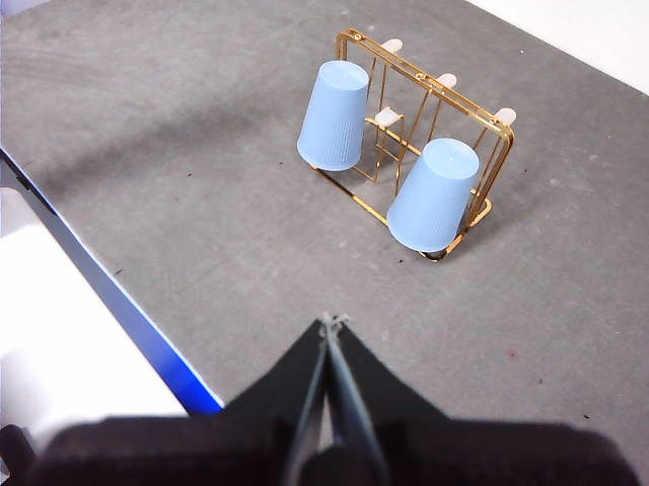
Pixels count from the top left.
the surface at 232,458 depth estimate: 5.3 cm
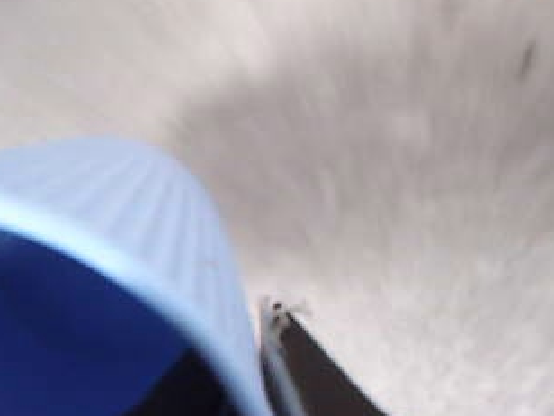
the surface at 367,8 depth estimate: 21.2 cm
